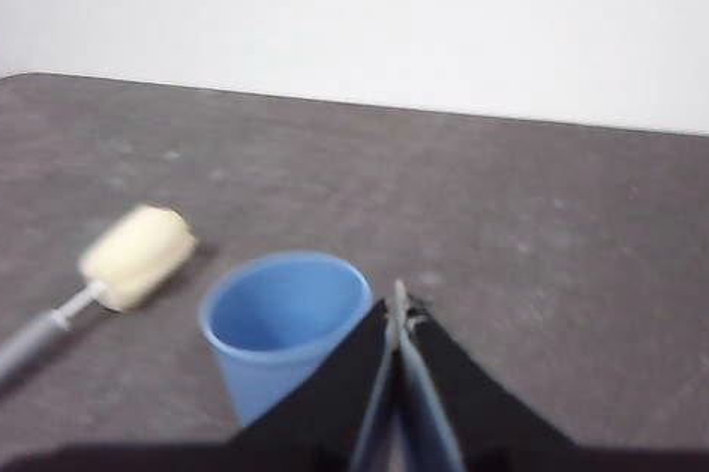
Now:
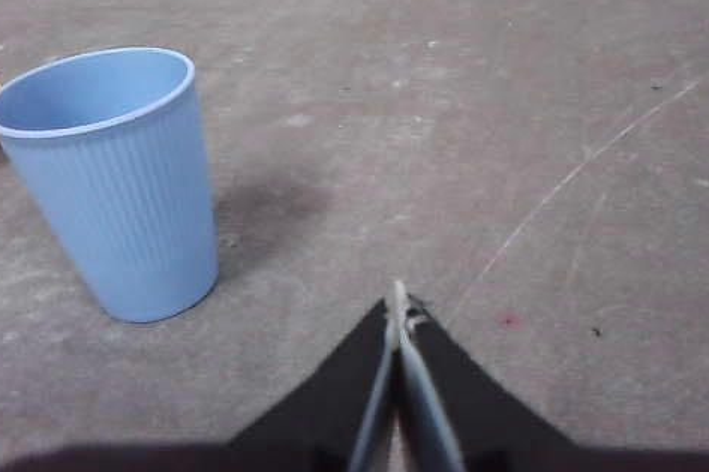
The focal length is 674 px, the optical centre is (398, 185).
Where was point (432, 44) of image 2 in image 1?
[557, 203]
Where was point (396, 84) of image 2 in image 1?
[522, 248]
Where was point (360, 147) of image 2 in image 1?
[486, 320]
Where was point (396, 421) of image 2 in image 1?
on the gripper
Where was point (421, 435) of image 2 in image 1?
on the gripper
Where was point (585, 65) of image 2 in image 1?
[708, 253]
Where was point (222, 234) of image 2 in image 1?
hidden
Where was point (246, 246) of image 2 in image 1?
hidden
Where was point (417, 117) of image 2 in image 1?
[540, 292]
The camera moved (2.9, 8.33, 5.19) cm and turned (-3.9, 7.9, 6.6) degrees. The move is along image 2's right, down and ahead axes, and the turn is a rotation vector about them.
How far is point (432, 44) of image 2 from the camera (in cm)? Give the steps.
Same point in image 1: (557, 203)
Lens distortion: small
Corrected for the turn = (557, 203) rotated by (3.9, -7.9, -6.6) degrees = (460, 145)
Parallax in y = 145 - 44 = 101 px
Pixels from centre = 145 - 185 = -40 px
Depth = (focal length · move down - pixels from centre · move ahead) / parallax = (674 · 8.33 - (-40) · 5.19) / 101 = (5614.42 - (-207.6)) / 101 = 5822.02 / 101 = 57.6 cm
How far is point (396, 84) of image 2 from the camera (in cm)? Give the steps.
Same point in image 1: (522, 248)
Lens distortion: small
Corrected for the turn = (522, 248) rotated by (3.9, -7.9, -6.6) degrees = (431, 192)
Parallax in y = 192 - 84 = 108 px
Pixels from centre = 192 - 185 = 7 px
Depth = (focal length · move down - pixels from centre · move ahead) / parallax = (674 · 8.33 - 7 · 5.19) / 108 = (5614.42 - 36.33) / 108 = 5578.09 / 108 = 51.6 cm
